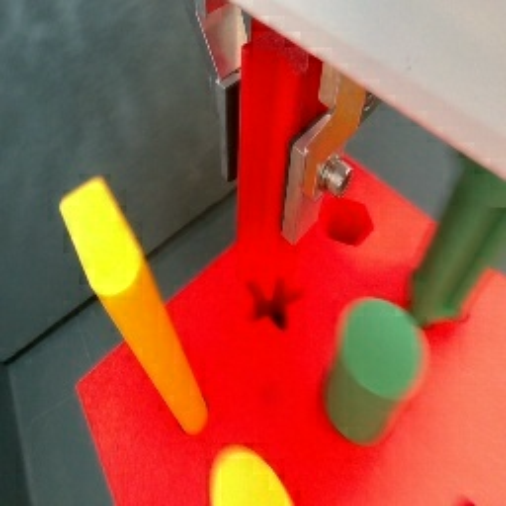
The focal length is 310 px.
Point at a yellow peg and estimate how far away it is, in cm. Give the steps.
Pixel: (111, 257)
Endpoints: (113, 319), (161, 299)
Span in pixels = sqrt((161 - 113)^2 + (319 - 299)^2) = 52 px
Actual span: about 1.5 cm
Distance from the camera = focal length * actual span / span in pixels = 310 * 1.5 / 52 = 8.9 cm
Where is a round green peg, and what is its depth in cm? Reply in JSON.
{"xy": [380, 360], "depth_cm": 12.0}
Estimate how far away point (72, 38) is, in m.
0.247
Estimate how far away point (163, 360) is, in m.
0.113
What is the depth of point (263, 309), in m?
0.195
